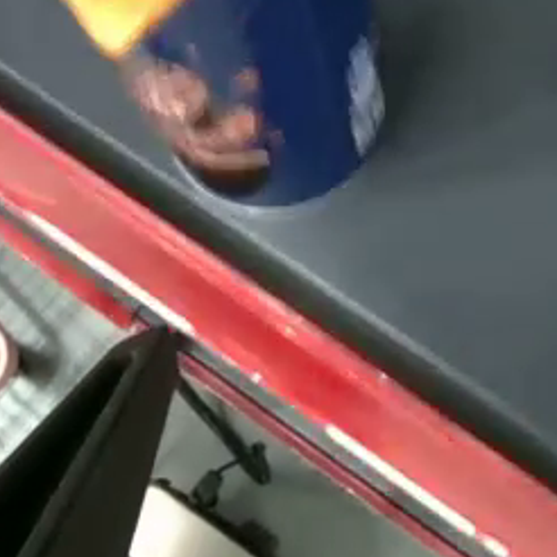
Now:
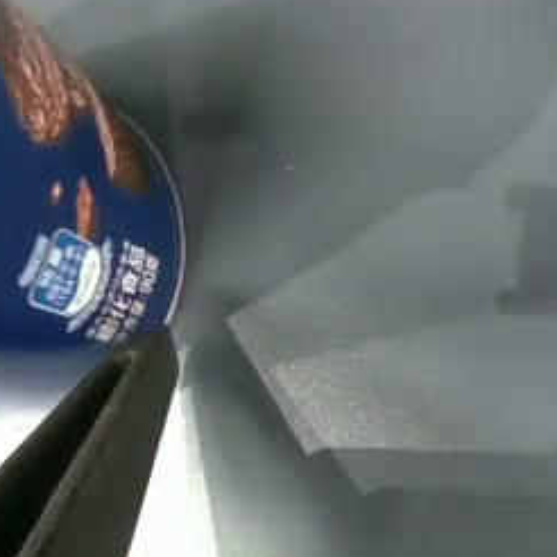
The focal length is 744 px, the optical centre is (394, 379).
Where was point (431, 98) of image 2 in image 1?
[516, 31]
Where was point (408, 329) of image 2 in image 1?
[496, 167]
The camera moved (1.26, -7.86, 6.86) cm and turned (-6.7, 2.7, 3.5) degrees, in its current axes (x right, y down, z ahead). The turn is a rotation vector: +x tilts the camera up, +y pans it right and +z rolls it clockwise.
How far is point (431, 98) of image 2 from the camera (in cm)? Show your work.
Same point in image 1: (516, 31)
Lens distortion: small
Without the rotation = (516, 31) rotated by (6.7, -2.7, -3.5) degrees = (462, -85)
Shift in y = -85 − 98 = -183 px
Pixels from centre = -85 − 379 = -464 px
Depth = (focal length × move down − pixels from centre × move ahead) ÷ shift = (744 × (-7.86) − (-464) × 6.86) ÷ (-183) = (-5847.84 − (-3183.04)) ÷ (-183) = -2664.8 ÷ (-183) = 14.6 cm
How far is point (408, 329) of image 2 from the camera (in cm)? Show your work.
Same point in image 1: (496, 167)
Lens distortion: small
Without the rotation = (496, 167) rotated by (6.7, -2.7, -3.5) degrees = (448, 66)
Shift in y = 66 − 329 = -263 px
Pixels from centre = 66 − 379 = -313 px
Depth = (focal length × move down − pixels from centre × move ahead) ÷ shift = (744 × (-7.86) − (-313) × 6.86) ÷ (-263) = (-5847.84 − (-2147.18)) ÷ (-263) = -3700.66 ÷ (-263) = 14.1 cm
